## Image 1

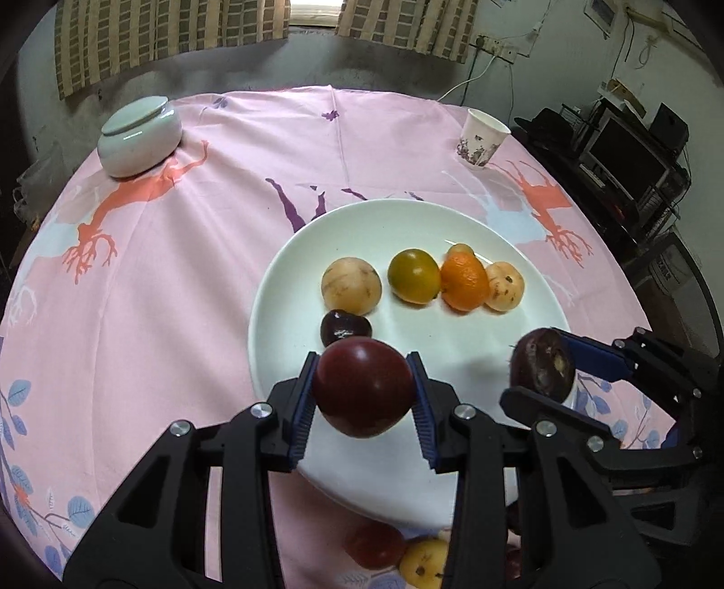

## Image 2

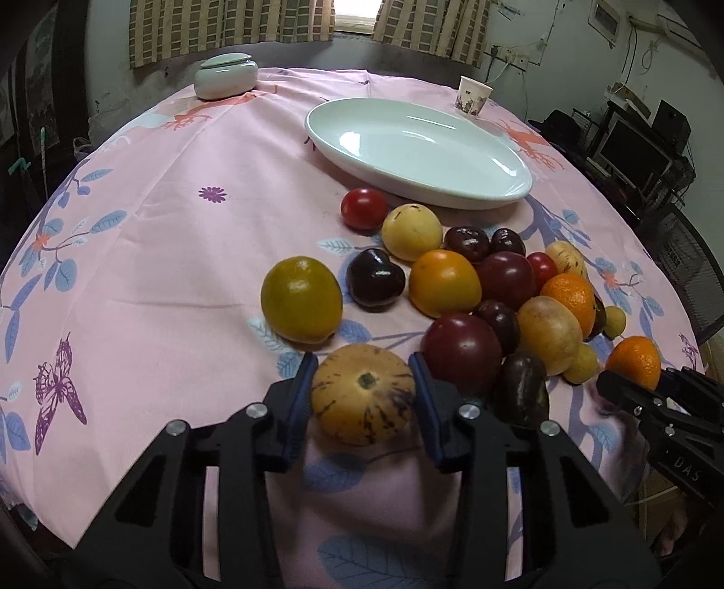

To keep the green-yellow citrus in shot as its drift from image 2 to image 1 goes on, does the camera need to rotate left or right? Right
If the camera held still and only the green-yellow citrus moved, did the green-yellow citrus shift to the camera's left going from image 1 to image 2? Yes
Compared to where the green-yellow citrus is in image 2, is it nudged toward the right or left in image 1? Right
